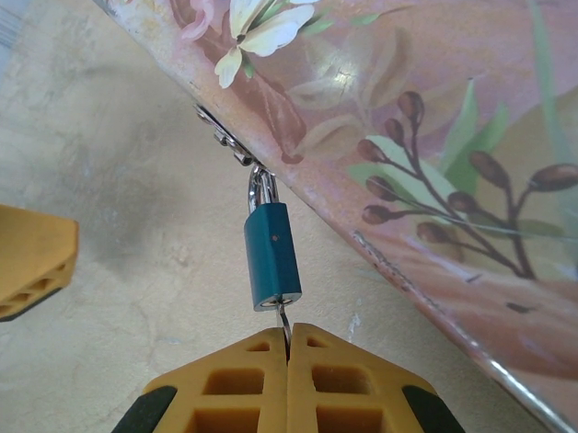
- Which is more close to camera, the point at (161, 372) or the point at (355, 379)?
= point at (355, 379)
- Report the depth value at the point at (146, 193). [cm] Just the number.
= 23.0
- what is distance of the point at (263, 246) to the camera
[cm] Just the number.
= 8.7
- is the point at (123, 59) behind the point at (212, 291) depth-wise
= Yes.
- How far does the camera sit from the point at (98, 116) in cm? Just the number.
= 29.5
